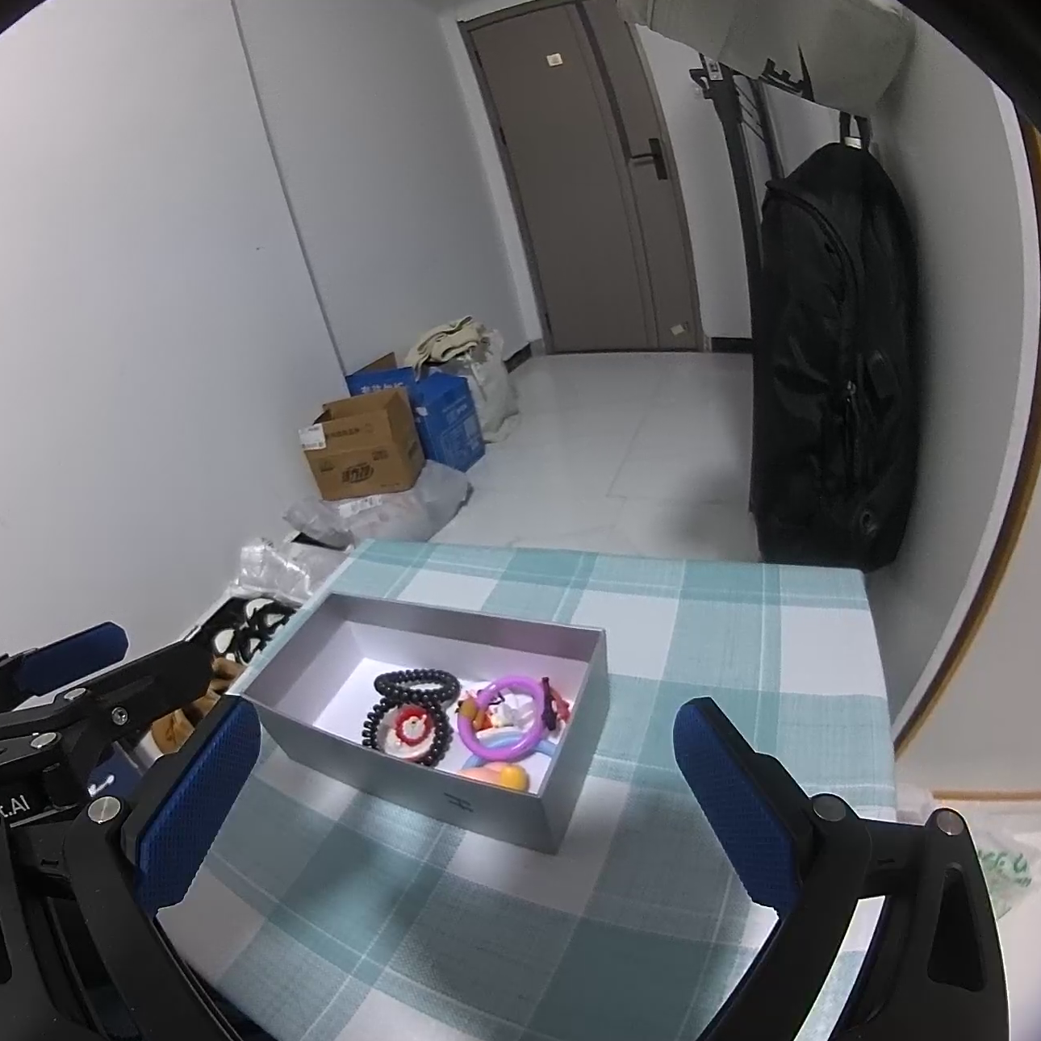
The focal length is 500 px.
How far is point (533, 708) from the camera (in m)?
0.279
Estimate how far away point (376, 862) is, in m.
0.218
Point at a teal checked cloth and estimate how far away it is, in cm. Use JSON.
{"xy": [350, 919], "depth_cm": 19.1}
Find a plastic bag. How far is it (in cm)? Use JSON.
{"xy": [413, 515], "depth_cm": 120.2}
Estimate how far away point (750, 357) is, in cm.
193.5
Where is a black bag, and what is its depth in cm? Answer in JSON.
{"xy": [834, 416], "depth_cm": 32.9}
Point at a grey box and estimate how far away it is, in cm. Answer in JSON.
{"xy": [315, 696], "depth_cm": 30.7}
